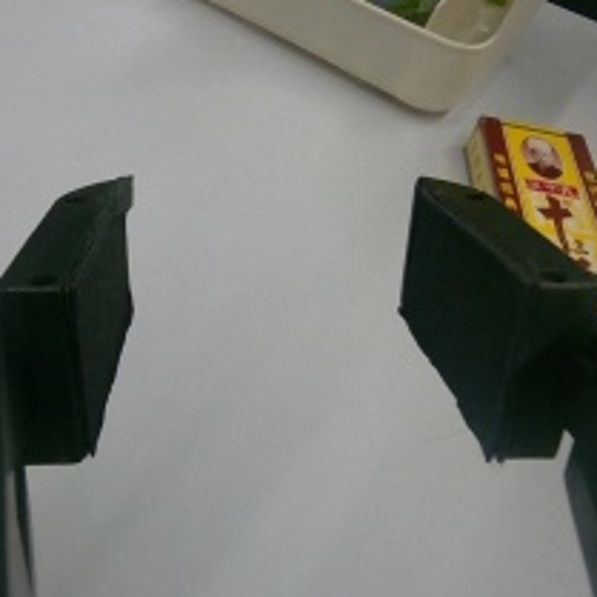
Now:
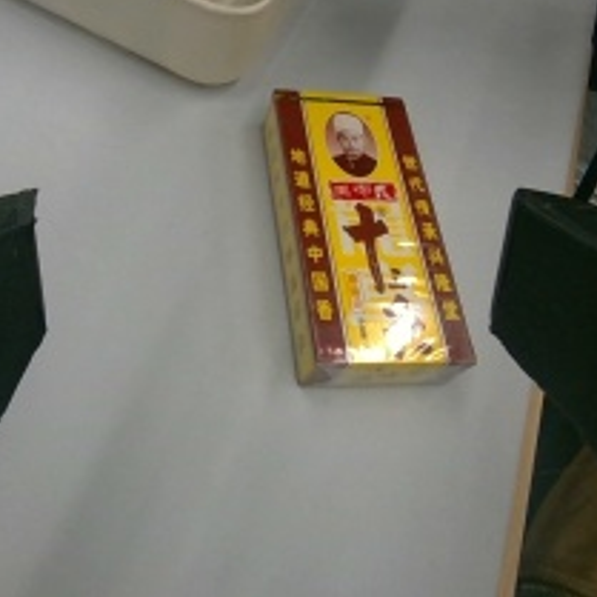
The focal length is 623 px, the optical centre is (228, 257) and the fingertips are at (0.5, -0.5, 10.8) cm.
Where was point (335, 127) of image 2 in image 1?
[529, 145]
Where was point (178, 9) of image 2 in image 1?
[418, 45]
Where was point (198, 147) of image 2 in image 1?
[415, 154]
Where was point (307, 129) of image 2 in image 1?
[506, 143]
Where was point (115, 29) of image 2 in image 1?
[361, 64]
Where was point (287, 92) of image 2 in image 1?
[490, 119]
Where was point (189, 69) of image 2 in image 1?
[414, 97]
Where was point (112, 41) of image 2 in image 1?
[356, 76]
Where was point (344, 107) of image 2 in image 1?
[536, 134]
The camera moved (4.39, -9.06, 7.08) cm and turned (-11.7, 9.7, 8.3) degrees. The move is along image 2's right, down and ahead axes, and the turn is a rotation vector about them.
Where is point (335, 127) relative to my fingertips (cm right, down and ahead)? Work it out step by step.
Match in image 1: (529, 145)
Lens distortion: small
With the camera's turn undone = (529, 145) rotated by (11.7, -9.7, -8.3) degrees = (394, -17)
Parallax in y = -17 - 127 = -144 px
Pixels from centre = -17 - 257 = -274 px
Depth = (focal length × move down - pixels from centre × move ahead) / parallax = (623 × (-9.06) - (-274) × 7.08) / (-144) = (-5644.38 - (-1939.92)) / (-144) = -3704.46 / (-144) = 25.7 cm
Right of the camera = (x - centre x) × depth / focal length = (335 - 228) × 25.7 / 623 = 4.4 cm
Down from the camera = (y - centre y) × depth / focal length = (127 - 257) × 25.7 / 623 = -5.4 cm
Offset = (right, down, depth) - fingertips = (4.4, -5.4, 25.7) - (0.5, -0.5, 10.8) = (3.9, -4.9, 14.9) cm
Between the fingers? no
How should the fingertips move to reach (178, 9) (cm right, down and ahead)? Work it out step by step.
Match in image 1: (418, 45)
Lens distortion: small
With the camera's turn undone = (418, 45) rotated by (11.7, -9.7, -8.3) degrees = (277, -119)
Parallax in y = -119 - 9 = -128 px
Pixels from centre = -119 - 257 = -376 px
Depth = (focal length × move down - pixels from centre × move ahead) / parallax = (623 × (-9.06) - (-376) × 7.08) / (-128) = (-5644.38 - (-2662.08)) / (-128) = -2982.3 / (-128) = 23.3 cm
Right of the camera = (x - centre x) × depth / focal length = (178 - 228) × 23.3 / 623 = -1.9 cm
Down from the camera = (y - centre y) × depth / focal length = (9 - 257) × 23.3 / 623 = -9.3 cm
Offset = (right, down, depth) - fingertips = (-1.9, -9.3, 23.3) - (0.5, -0.5, 10.8) = (-2.4, -8.8, 12.5) cm
Between the fingers? no
